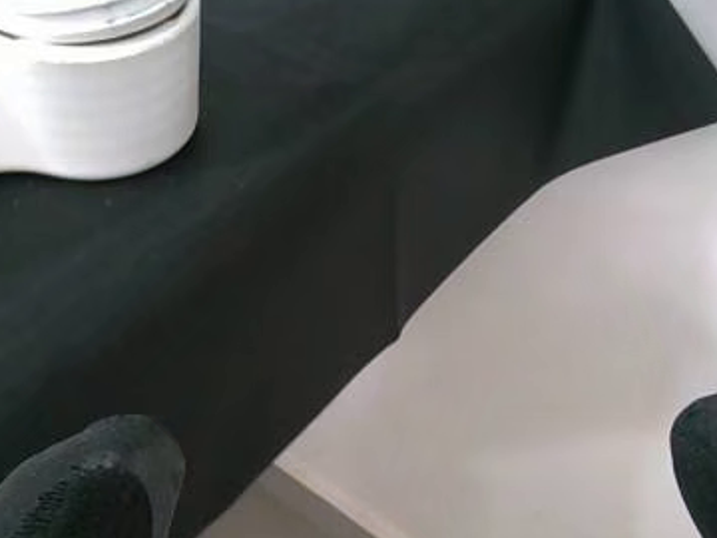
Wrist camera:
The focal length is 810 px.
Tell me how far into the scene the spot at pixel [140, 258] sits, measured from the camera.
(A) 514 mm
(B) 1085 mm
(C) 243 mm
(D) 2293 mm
(C) 243 mm

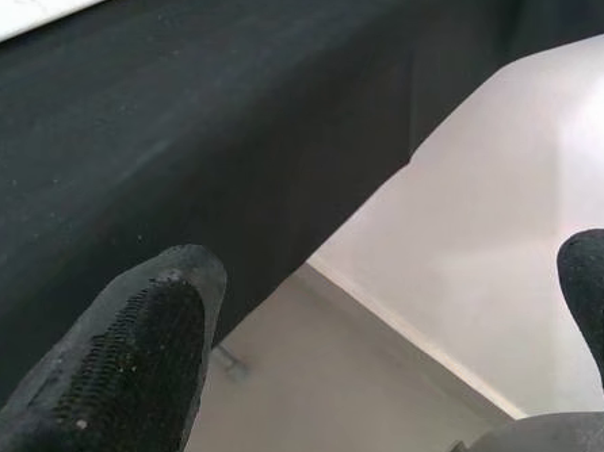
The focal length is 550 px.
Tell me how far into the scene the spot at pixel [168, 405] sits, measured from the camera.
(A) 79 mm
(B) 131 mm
(A) 79 mm

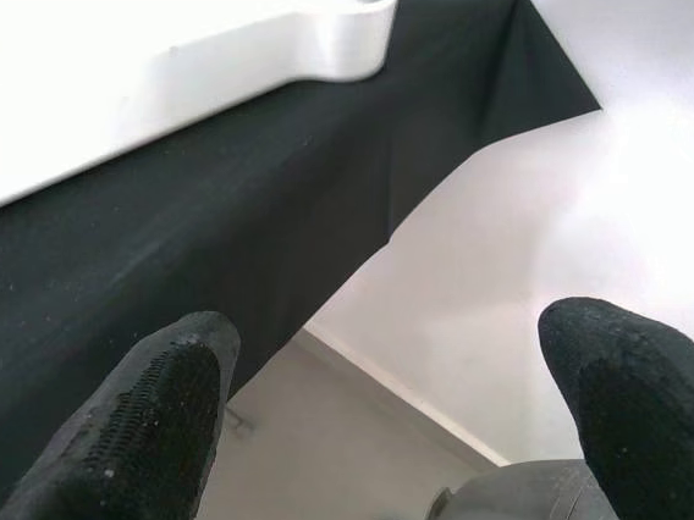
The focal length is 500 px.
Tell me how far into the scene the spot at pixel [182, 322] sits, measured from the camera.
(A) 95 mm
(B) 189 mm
(A) 95 mm

